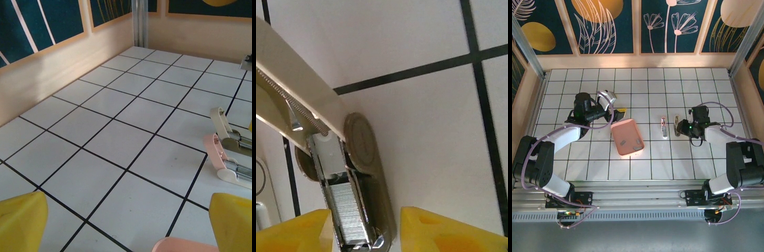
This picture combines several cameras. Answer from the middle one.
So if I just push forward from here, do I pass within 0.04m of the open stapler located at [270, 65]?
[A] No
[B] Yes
A
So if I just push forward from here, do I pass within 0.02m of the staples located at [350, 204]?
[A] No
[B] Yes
B
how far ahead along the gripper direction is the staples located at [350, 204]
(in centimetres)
1.6cm
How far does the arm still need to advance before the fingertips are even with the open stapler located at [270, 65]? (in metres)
0.006m
